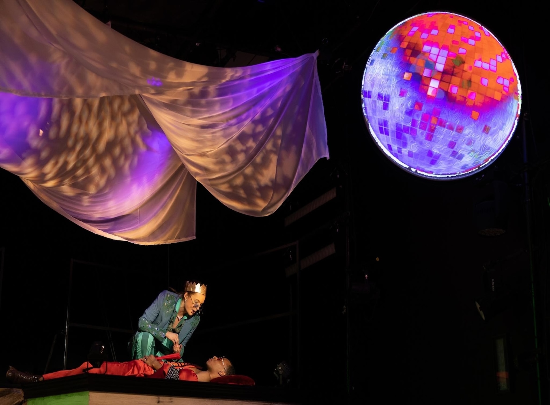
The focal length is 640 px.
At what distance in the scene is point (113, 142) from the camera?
3820 mm

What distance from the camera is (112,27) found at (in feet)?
16.0

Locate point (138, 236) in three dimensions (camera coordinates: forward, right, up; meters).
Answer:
(4.50, -0.96, -0.24)

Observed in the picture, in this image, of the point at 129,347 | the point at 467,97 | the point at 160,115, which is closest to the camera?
the point at 467,97

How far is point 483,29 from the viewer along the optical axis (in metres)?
2.91

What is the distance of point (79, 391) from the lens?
338 centimetres

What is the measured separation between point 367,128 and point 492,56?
641mm

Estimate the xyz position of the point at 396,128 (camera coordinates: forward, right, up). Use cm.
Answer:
(291, 55, 34)

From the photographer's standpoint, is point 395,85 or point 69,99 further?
point 69,99

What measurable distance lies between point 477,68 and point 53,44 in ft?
6.10

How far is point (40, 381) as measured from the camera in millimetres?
3602

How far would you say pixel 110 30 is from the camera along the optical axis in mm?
3033

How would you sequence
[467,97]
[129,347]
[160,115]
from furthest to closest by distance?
[129,347], [160,115], [467,97]

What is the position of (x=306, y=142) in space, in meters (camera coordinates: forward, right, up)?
(3.73, 0.18, 0.35)

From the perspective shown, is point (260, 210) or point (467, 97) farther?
point (260, 210)

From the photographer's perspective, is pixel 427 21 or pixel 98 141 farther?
pixel 98 141

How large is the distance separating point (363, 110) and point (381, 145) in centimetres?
21

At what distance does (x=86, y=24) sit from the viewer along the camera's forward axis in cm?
295

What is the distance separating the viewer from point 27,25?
2.75 m

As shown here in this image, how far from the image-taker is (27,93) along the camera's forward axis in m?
2.76

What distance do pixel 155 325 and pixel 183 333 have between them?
1.03 feet

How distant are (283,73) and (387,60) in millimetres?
902

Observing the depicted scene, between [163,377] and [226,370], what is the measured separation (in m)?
0.56
